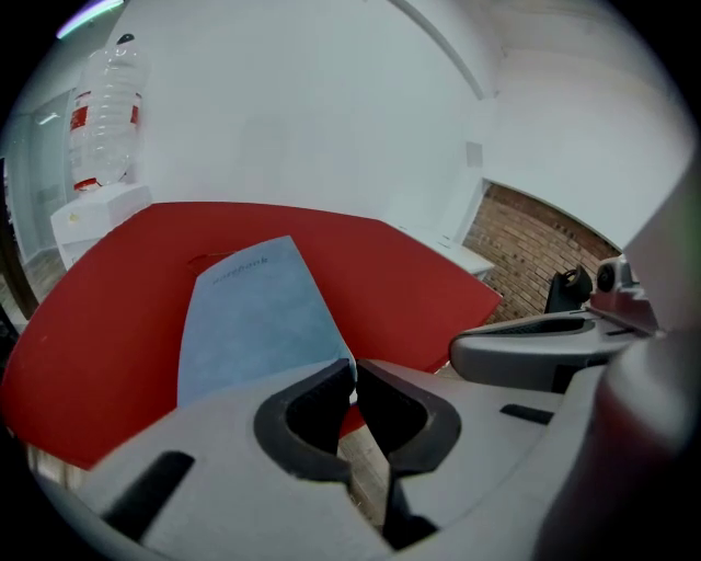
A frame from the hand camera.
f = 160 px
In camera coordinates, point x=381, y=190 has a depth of 89 cm.
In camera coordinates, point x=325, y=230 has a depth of 52 cm.
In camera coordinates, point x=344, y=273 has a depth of 32 cm.
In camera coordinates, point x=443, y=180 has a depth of 106 cm.
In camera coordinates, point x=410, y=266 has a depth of 46 cm.
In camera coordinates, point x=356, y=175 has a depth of 77 cm.
